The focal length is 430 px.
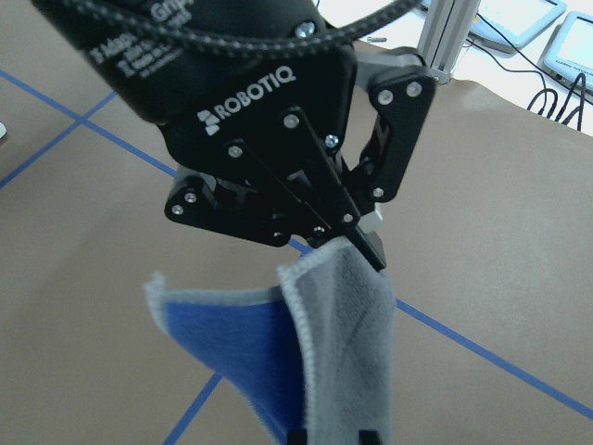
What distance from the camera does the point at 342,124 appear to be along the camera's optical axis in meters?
0.17

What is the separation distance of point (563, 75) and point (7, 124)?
3.220ft

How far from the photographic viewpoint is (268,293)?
0.16m

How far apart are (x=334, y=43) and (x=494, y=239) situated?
493 millimetres

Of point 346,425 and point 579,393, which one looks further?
point 579,393

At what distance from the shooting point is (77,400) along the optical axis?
44.3cm

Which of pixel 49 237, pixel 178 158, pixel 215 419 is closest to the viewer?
pixel 178 158

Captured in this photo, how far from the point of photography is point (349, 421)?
0.615ft

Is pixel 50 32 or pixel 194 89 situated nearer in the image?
pixel 194 89

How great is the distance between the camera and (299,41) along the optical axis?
0.13 metres

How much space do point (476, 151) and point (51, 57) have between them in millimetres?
701

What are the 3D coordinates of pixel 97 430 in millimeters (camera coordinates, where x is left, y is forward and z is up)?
(201, 429, -210)

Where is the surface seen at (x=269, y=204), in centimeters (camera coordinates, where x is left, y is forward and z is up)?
(1.3, 19.3, 0.8)

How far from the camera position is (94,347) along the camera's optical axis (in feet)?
1.55

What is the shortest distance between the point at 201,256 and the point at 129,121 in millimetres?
261

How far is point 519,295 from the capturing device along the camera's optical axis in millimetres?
513

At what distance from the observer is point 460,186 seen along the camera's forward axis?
1.948 ft

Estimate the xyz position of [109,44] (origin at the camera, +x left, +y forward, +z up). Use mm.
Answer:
(56, 128, 53)

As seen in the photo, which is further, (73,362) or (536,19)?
(536,19)

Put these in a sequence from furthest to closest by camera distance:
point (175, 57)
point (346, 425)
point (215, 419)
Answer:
point (215, 419)
point (346, 425)
point (175, 57)

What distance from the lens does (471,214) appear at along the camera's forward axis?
22.47 inches

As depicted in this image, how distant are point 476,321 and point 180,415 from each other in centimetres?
34.3

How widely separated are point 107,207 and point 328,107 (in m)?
0.49
